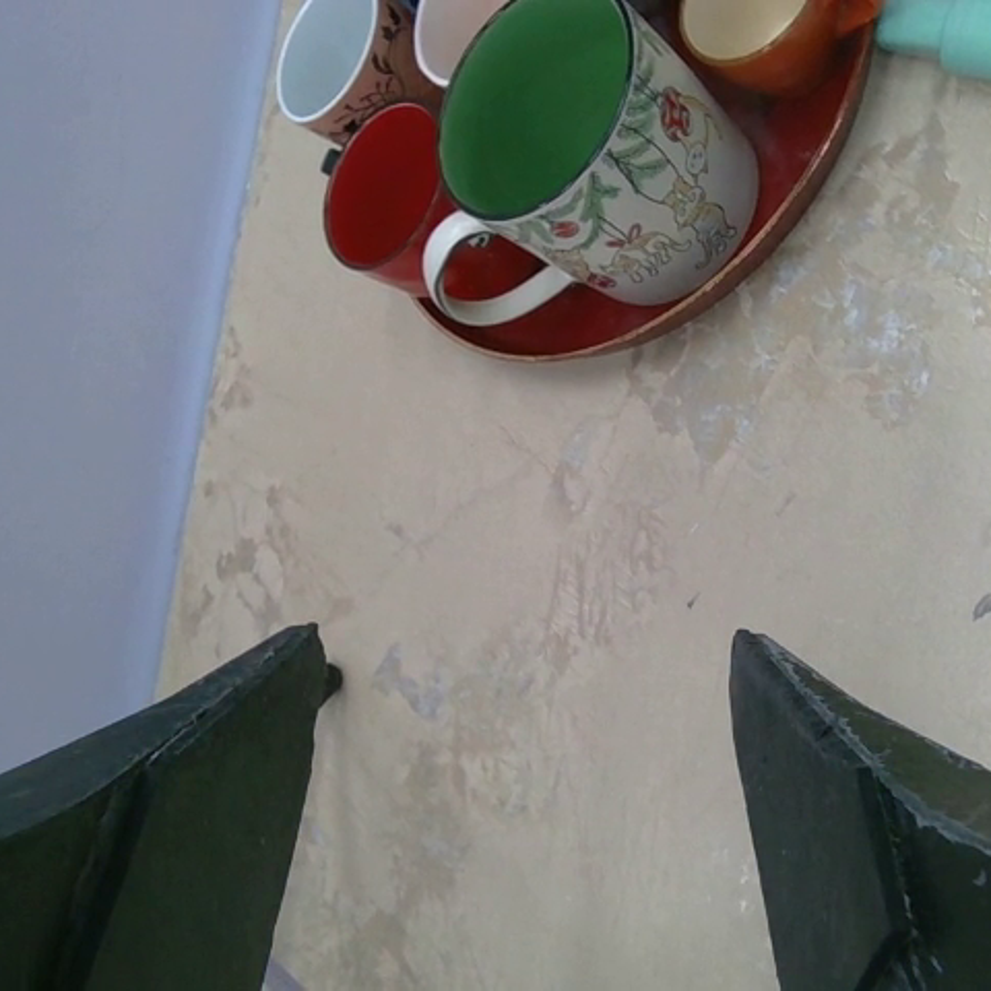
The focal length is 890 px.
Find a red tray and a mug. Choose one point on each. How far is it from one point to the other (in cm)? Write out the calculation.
Red tray: at (587, 325), depth: about 45.2 cm
Mug: at (599, 166), depth: about 33.6 cm
Gap across the image: about 3.7 cm
Depth gap = 45.2 - 33.6 = 11.6 cm
Total distance = sqrt(gap across the image^2 + depth gap^2) = sqrt(3.7^2 + 11.6^2) = 12.2 cm
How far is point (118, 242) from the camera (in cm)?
65.1
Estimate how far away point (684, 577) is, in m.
0.408
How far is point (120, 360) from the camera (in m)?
0.659
